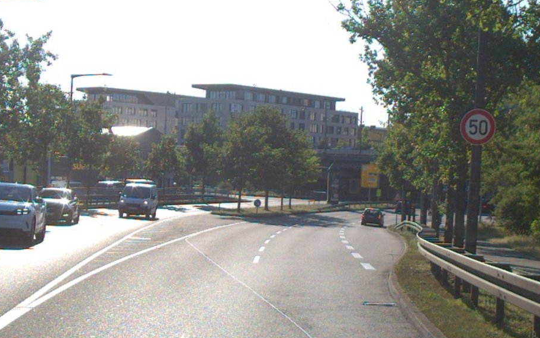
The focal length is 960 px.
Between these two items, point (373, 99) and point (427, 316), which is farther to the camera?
point (373, 99)

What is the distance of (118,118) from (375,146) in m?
21.8

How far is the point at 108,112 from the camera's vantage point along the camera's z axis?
235 ft

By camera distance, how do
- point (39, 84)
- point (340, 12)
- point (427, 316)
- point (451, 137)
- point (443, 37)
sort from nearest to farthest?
point (427, 316) < point (451, 137) < point (443, 37) < point (340, 12) < point (39, 84)

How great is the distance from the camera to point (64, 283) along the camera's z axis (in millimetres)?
15990

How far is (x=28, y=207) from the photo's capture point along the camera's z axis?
2656cm

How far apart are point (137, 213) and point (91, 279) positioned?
128ft

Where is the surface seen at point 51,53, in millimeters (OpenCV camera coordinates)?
(-10626, -5337, 46274)

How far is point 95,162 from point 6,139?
68.3 ft

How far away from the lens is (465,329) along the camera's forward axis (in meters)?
10.8

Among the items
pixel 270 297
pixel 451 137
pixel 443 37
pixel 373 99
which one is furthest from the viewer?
pixel 373 99

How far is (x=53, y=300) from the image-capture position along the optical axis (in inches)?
526

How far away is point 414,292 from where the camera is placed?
15708mm

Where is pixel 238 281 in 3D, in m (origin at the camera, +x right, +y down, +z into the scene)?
(-0.61, 2.06, 18.24)

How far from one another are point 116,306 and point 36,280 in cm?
363

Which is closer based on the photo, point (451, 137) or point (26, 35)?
point (451, 137)

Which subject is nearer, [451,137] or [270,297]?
[270,297]

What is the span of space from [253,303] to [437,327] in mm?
3743

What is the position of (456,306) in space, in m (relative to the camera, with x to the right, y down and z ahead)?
(2.64, 1.85, 13.61)

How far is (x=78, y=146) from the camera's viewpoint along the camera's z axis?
7021cm

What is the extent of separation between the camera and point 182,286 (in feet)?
54.6

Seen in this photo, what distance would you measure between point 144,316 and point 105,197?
204ft

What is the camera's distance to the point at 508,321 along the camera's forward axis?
1169cm
